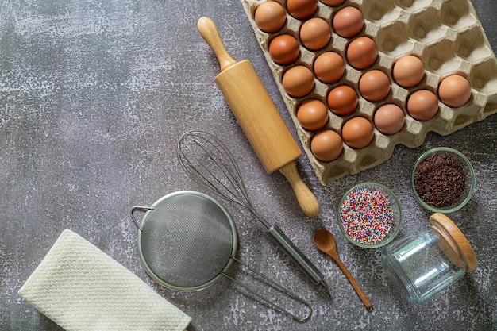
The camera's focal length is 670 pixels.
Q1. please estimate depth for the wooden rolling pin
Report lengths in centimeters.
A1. 93.6 cm

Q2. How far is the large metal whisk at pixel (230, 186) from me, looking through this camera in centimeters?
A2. 99.8 cm

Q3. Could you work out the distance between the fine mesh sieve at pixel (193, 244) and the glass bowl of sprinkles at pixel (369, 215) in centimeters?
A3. 25.7 cm

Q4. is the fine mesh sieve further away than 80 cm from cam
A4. yes

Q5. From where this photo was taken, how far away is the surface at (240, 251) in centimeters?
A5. 99.0 cm

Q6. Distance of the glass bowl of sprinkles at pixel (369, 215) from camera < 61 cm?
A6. no

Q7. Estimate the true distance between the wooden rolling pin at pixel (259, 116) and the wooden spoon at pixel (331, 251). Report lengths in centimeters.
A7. 22.2 cm

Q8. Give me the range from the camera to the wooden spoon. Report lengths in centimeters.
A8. 97.3 cm

